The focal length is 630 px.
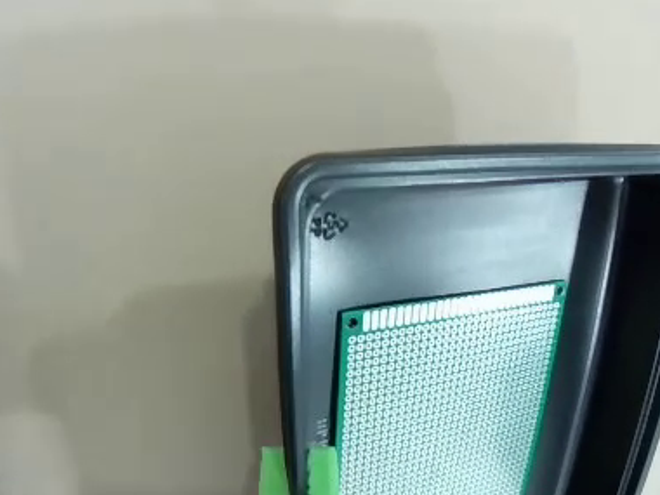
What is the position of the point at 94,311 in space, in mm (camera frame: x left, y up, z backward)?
(65, -17, -164)

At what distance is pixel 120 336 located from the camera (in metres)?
0.17

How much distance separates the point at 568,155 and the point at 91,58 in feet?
0.40

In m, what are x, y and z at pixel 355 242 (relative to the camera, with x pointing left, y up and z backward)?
(-0.006, 0.001, -0.143)

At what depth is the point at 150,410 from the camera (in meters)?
0.18

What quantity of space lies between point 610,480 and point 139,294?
16.3 centimetres

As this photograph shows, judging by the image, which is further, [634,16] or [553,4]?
[634,16]

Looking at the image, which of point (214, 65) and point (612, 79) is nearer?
point (214, 65)

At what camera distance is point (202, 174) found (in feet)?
0.56

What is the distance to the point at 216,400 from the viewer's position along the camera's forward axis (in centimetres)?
18.6

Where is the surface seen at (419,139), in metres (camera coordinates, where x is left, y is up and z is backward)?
(-0.030, 0.036, -0.205)

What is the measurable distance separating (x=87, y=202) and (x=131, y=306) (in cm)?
3.2

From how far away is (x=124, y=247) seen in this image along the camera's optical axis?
16.5cm

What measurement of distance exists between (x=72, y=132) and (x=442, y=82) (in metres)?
0.12

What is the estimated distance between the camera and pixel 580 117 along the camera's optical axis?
0.24 metres

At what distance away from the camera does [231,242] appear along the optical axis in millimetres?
180

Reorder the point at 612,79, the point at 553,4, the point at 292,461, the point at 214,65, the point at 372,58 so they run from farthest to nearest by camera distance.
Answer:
the point at 612,79 → the point at 553,4 → the point at 372,58 → the point at 214,65 → the point at 292,461

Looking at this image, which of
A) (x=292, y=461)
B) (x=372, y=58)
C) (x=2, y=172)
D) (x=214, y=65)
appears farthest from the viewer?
(x=372, y=58)

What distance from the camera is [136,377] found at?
0.567 feet

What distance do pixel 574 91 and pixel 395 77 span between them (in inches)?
3.49

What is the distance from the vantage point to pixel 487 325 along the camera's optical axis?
166 mm

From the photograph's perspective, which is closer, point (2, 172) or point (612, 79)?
point (2, 172)

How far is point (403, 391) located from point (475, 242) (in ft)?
0.14
